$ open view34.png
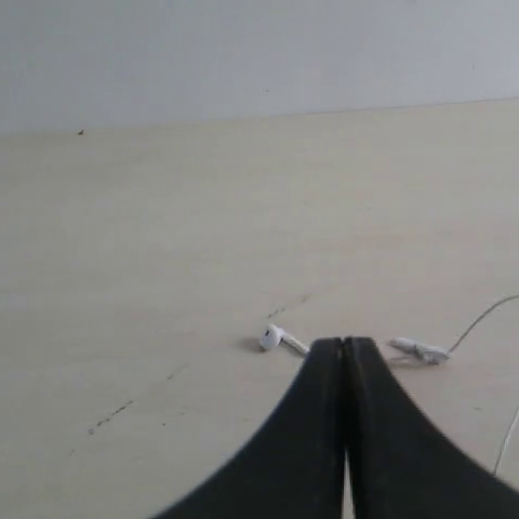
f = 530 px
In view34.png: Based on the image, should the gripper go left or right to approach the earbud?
right
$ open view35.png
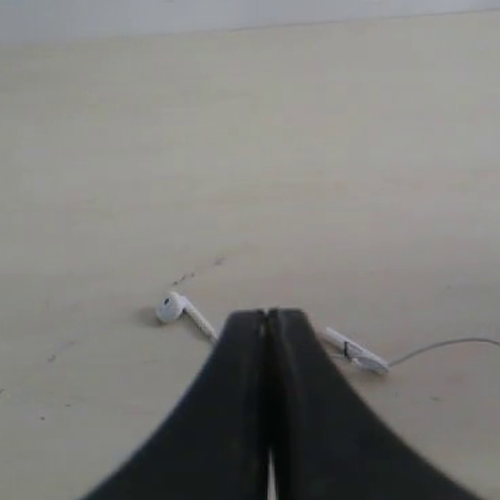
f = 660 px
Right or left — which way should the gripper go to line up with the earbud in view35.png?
left
